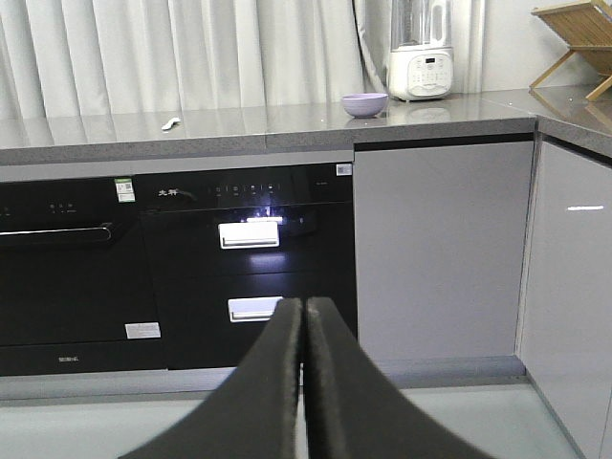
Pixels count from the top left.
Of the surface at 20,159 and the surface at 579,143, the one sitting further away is the surface at 20,159.
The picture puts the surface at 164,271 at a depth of 4.5 feet.
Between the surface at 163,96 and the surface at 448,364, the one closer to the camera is the surface at 448,364.
